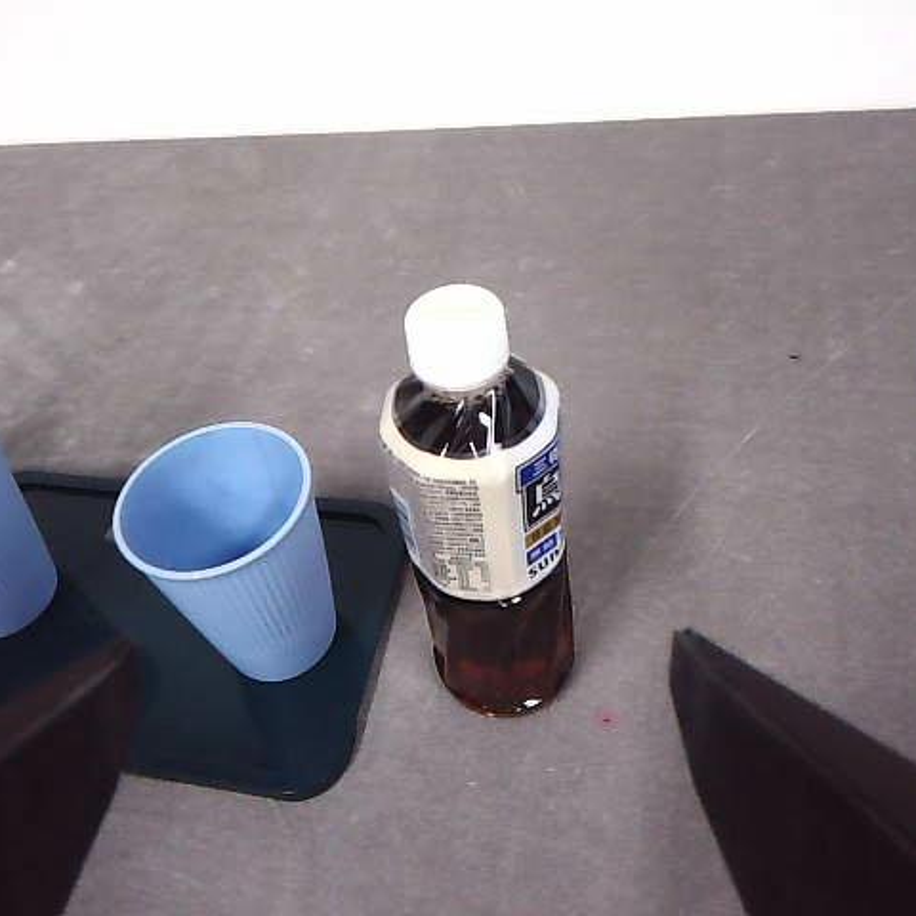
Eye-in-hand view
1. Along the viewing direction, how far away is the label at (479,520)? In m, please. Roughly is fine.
The camera sees the label at (479,520) at a depth of 0.28 meters.
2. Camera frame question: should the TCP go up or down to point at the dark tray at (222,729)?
From the wrist cam's viewpoint, getting the tool on the dark tray at (222,729) means going down.
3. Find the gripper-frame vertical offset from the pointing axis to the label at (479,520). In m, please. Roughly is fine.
The gripper's vertical error to the label at (479,520), expressed in its own frame, is 0.05 meters down.
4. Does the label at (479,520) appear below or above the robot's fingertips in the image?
In the image, the label at (479,520) is above the robot's fingertips.
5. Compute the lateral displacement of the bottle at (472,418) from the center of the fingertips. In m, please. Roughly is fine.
The lateral shift required before the jaws line up with the bottle at (472,418) is 0.02 meters right.
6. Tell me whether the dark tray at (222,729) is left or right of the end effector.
In this image, the dark tray at (222,729) sits on the gripper's left.
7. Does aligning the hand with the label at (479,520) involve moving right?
yes
